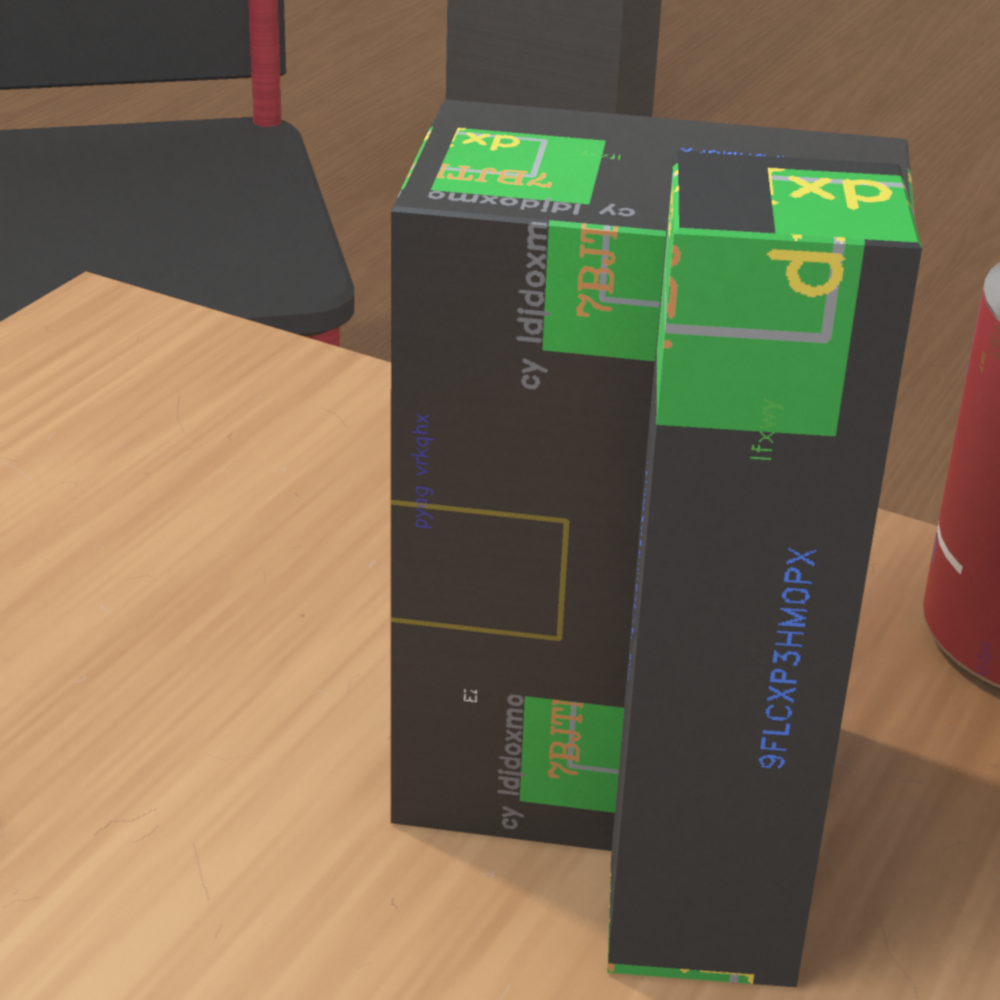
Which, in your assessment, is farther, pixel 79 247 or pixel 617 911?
pixel 79 247

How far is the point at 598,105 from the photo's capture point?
280.2cm

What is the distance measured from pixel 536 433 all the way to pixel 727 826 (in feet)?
0.304

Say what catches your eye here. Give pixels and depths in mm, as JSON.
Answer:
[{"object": "box", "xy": [753, 551], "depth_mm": 361}]

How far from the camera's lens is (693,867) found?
16.00 inches

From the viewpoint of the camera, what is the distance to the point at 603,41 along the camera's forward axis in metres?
2.748

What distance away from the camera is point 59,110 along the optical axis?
307.4 centimetres

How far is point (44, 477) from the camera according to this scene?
23.32 inches

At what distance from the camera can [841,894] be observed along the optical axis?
1.477ft

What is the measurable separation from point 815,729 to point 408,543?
99 millimetres

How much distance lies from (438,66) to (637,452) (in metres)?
3.002

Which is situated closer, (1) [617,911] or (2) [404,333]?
(2) [404,333]

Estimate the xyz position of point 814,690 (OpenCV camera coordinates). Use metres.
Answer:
(0.063, 0.038, 0.378)

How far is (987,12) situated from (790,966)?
3.502 metres

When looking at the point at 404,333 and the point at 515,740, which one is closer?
the point at 404,333

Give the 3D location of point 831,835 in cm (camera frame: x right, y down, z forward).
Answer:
(8.2, 8.3, 46.7)

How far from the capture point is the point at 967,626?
1.682ft

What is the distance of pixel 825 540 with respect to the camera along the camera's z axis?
14.10 inches
